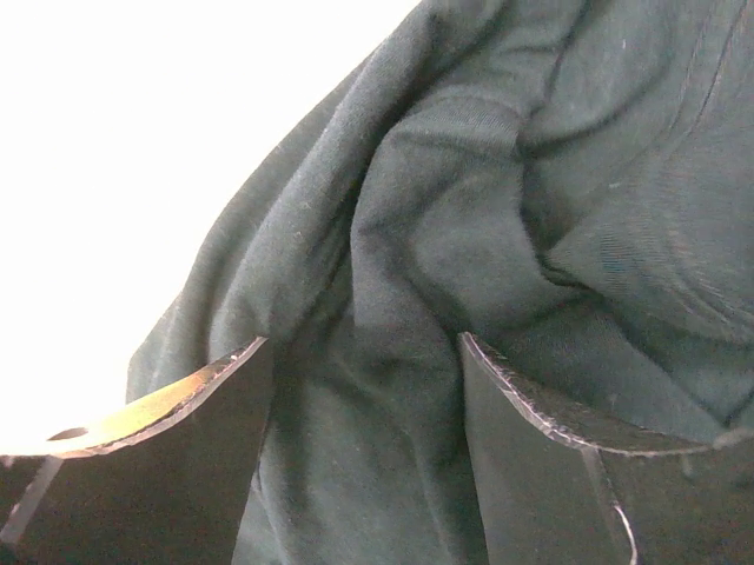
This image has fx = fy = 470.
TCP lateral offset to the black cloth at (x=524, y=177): Right: 4 centimetres
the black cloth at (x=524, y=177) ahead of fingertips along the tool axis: 2 centimetres
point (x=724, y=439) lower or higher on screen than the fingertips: Lower
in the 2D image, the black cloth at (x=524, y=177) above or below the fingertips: Above
